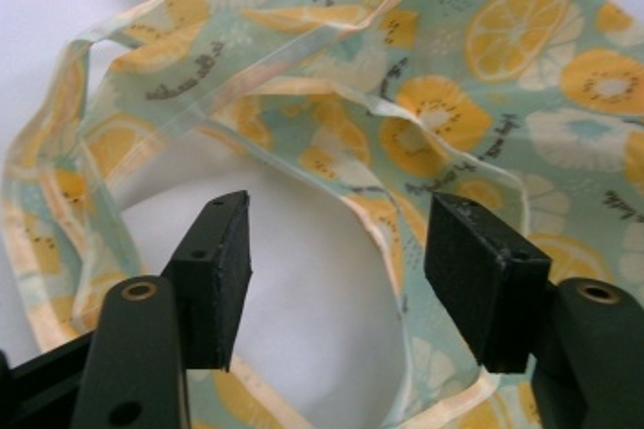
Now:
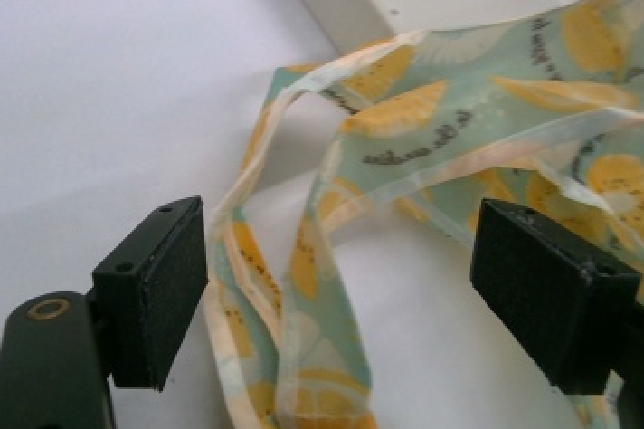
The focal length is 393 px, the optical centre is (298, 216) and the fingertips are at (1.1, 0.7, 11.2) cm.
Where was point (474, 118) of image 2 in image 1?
[226, 47]
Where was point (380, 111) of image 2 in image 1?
[146, 49]
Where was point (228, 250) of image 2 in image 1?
[46, 191]
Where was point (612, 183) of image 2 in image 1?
[430, 104]
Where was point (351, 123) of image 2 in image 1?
[121, 63]
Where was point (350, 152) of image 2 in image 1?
[130, 91]
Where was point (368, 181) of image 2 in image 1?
[157, 117]
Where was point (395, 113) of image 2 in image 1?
[158, 50]
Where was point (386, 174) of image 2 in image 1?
[169, 108]
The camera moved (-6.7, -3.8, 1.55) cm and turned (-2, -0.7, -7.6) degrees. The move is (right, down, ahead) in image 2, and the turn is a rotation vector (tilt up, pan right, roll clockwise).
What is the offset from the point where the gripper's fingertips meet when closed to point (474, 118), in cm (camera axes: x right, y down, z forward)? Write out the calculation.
In image 1: (226, 47)
Lens distortion: small
Corrected for the turn = (226, 47) rotated by (2, 0.7, 7.6) degrees = (254, 23)
Disparity in x = 254 − 474 = -220 px
Pixels from centre = 254 − 298 = -44 px
Depth = (focal length × move right − pixels from centre × move ahead) ÷ disparity = (393 × (-6.7) − (-44) × 1.55) ÷ (-220) = (-2633.1 − (-68.2)) ÷ (-220) = -2564.9 ÷ (-220) = 11.7 cm
Right of the camera = (x − centre x) × depth ÷ focal length = (474 − 298) × 11.7 ÷ 393 = 5.2 cm
Down from the camera = (y − centre y) × depth ÷ focal length = (118 − 216) × 11.7 ÷ 393 = -2.9 cm
From the fingertips = (right, down, depth) − fingertips = (5.2, -2.9, 11.7) − (1.1, 0.7, 11.2) = (4.1, -3.6, 0.5) cm
If I closed now, would that point be between the fingertips? no
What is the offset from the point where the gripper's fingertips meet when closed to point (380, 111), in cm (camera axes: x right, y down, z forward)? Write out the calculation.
In image 1: (146, 49)
Lens distortion: small
Corrected for the turn = (146, 49) rotated by (2, 0.7, 7.6) degrees = (174, 15)
Disparity in x = 174 − 380 = -206 px
Pixels from centre = 174 − 298 = -124 px
Depth = (focal length × move right − pixels from centre × move ahead) ÷ disparity = (393 × (-6.7) − (-124) × 1.55) ÷ (-206) = (-2633.1 − (-192.2)) ÷ (-206) = -2440.9 ÷ (-206) = 11.8 cm
Right of the camera = (x − centre x) × depth ÷ focal length = (380 − 298) × 11.8 ÷ 393 = 2.5 cm
Down from the camera = (y − centre y) × depth ÷ focal length = (111 − 216) × 11.8 ÷ 393 = -3.2 cm
From the fingertips = (right, down, depth) − fingertips = (2.5, -3.2, 11.8) − (1.1, 0.7, 11.2) = (1.4, -3.9, 0.6) cm
If I closed now, would that point be between the fingertips? no
